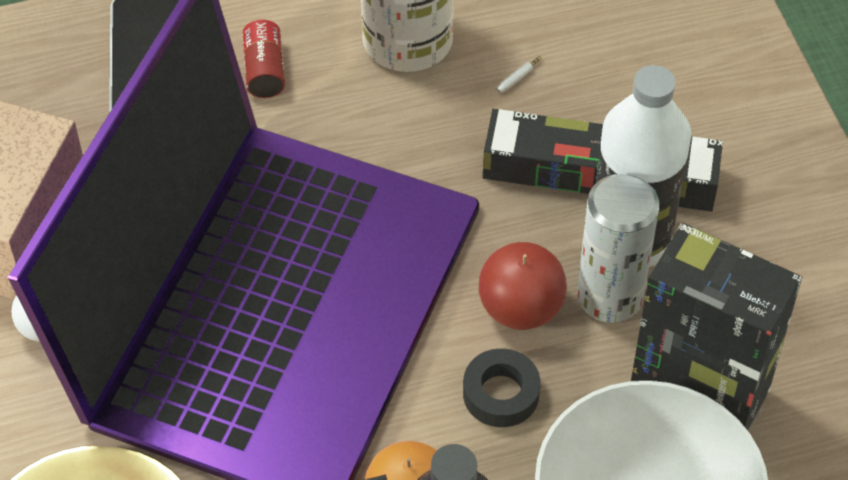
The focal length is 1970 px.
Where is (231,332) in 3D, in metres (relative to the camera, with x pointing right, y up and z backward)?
(-0.150, -0.072, -1.534)

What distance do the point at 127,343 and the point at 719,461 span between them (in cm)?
46.0

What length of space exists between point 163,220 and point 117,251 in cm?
6.9

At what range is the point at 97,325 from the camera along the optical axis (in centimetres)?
146.4

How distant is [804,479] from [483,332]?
27.2 cm

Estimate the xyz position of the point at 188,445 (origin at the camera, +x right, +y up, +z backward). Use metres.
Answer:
(-0.177, -0.155, -1.479)

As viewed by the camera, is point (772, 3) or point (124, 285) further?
point (772, 3)

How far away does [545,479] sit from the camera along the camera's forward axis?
4.681 feet

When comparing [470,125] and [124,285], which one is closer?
[124,285]

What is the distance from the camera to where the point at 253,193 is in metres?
1.609

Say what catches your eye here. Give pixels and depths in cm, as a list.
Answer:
- can (617, 247): 146.3 cm
- laptop (232, 274): 156.6 cm

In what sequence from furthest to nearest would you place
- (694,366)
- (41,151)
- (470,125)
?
(470,125) > (41,151) > (694,366)

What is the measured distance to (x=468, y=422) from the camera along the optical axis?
4.933 feet

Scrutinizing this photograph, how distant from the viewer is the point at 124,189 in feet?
4.776

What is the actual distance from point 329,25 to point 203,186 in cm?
22.9

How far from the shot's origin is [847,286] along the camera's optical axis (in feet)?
5.164

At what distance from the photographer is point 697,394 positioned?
1.441 m

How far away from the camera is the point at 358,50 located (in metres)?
1.712
